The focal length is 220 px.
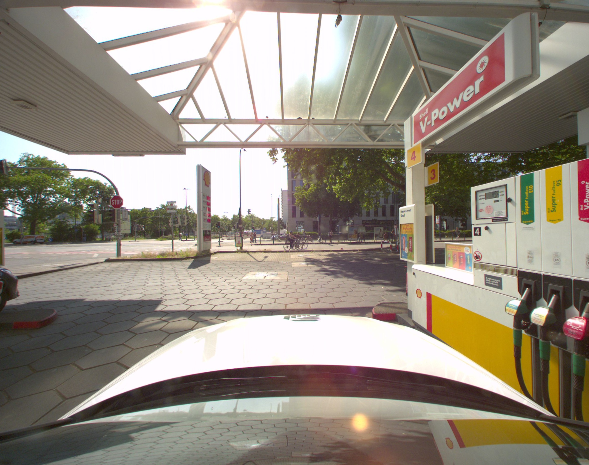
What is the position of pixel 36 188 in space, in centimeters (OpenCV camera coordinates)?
(-5146, -822, 4324)

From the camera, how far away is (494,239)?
6.17ft

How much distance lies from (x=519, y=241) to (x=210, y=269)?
954 centimetres

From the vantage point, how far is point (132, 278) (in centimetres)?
727

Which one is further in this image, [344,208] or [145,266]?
[344,208]

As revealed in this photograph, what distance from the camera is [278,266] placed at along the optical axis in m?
10.2

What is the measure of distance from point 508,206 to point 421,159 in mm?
2000

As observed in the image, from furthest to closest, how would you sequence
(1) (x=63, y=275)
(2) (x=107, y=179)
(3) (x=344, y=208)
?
(3) (x=344, y=208) → (2) (x=107, y=179) → (1) (x=63, y=275)

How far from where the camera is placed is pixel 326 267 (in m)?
9.90

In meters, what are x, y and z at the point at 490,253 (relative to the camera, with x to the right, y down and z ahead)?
(1.67, 0.19, 1.92)

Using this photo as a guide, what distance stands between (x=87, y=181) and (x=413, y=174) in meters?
73.6

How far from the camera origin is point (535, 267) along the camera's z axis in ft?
5.17

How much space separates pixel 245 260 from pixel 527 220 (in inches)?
456

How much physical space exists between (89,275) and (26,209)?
63.3 meters

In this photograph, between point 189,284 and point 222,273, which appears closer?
point 189,284

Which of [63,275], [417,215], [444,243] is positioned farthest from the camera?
[63,275]

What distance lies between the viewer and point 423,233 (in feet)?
11.6

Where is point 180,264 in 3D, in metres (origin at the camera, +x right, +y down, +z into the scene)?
(-5.69, 1.59, 10.59)

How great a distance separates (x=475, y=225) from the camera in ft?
6.79

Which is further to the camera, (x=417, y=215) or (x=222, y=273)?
(x=222, y=273)

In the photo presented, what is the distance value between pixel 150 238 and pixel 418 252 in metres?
83.6

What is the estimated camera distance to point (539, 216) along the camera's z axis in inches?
60.6

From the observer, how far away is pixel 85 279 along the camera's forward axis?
7.60m
